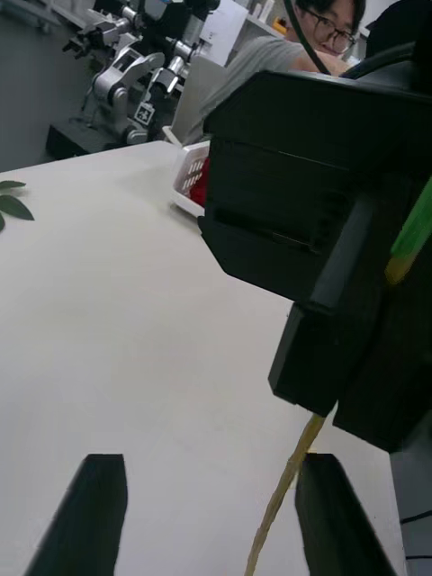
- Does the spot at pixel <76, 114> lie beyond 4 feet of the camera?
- Yes
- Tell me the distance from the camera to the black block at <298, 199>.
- 0.3 feet
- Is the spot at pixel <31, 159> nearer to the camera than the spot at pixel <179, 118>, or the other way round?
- The spot at pixel <179, 118>
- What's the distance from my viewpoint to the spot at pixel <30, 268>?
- 1.4 feet
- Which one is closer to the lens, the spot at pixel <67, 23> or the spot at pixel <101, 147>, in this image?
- The spot at pixel <101, 147>
